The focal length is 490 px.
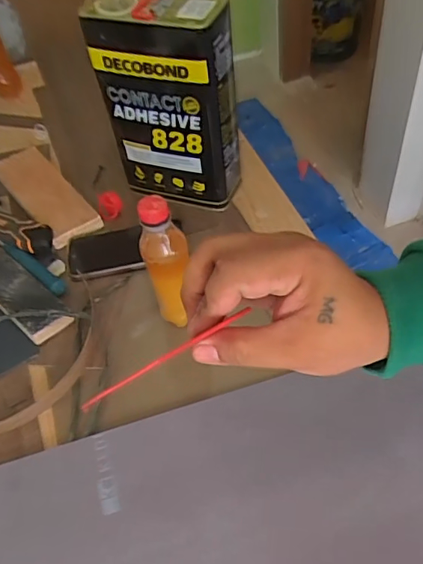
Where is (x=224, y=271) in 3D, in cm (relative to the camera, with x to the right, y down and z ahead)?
(0.7, -0.3, 25.7)

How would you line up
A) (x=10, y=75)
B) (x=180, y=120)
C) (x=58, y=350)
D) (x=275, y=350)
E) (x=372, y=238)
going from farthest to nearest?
(x=372, y=238) > (x=10, y=75) > (x=180, y=120) > (x=58, y=350) > (x=275, y=350)

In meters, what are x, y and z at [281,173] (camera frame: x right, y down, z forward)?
(0.250, -0.355, 1.767)

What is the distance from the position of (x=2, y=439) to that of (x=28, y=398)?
0.059 metres

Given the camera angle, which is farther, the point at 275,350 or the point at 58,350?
the point at 58,350

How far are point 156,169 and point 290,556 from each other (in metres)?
0.554

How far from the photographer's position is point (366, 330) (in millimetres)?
269

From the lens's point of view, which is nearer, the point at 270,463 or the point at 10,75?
the point at 270,463

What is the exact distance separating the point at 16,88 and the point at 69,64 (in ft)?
0.376

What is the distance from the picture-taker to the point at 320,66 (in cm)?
234.2

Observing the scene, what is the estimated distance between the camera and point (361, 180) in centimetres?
170.0

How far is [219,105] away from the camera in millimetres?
672

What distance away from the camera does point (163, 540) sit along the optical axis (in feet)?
1.484

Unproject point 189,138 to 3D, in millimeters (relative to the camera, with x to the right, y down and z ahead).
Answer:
(-26, -181, 695)

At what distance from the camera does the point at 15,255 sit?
72.3 cm

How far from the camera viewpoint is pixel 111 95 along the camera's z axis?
0.702 metres

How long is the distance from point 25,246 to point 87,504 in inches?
15.28

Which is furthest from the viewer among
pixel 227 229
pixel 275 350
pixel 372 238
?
pixel 372 238

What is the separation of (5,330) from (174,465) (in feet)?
0.968

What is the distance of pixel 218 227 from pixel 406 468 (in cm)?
44.3

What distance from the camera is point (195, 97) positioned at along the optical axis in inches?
25.71

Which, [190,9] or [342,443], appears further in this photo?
[190,9]

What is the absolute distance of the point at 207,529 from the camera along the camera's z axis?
1.506 feet
